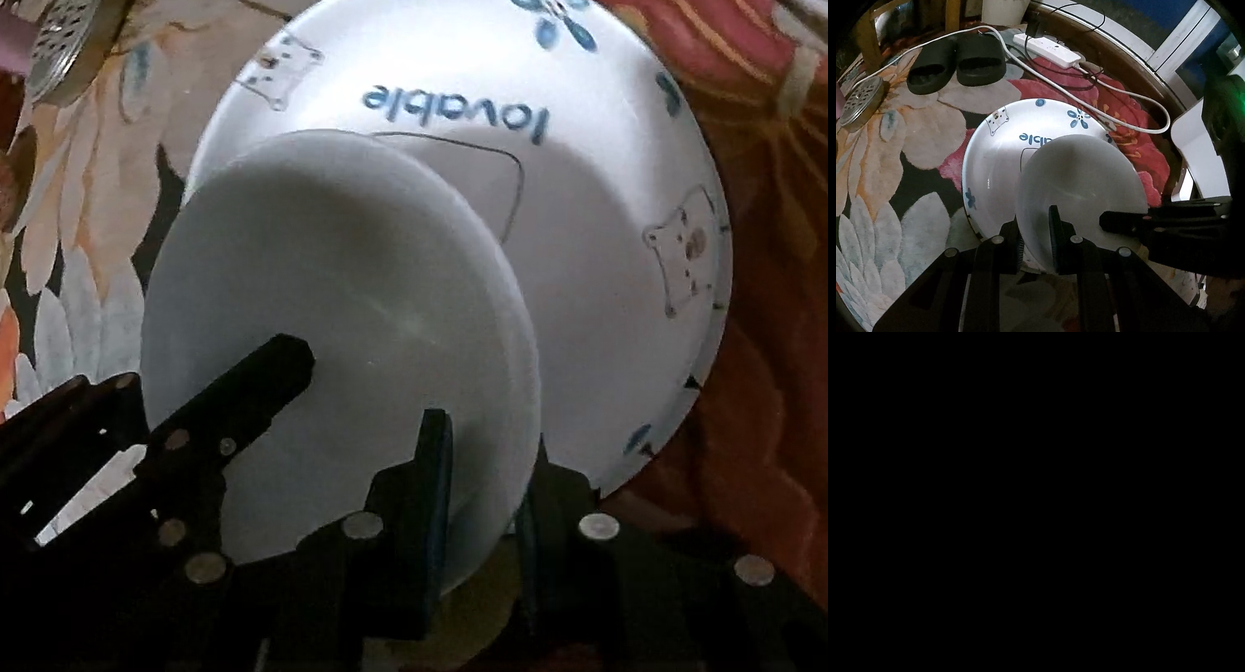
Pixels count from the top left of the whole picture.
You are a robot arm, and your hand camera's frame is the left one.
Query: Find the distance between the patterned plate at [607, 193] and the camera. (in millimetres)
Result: 148 millimetres
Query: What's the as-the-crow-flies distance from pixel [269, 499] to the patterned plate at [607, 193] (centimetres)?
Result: 13.9 centimetres
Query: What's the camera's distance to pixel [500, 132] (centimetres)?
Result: 16.0 centimetres
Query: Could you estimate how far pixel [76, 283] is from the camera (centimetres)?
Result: 32.3 centimetres
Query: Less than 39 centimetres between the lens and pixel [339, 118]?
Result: Yes
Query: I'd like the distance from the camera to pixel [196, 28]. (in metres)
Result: 0.271 metres
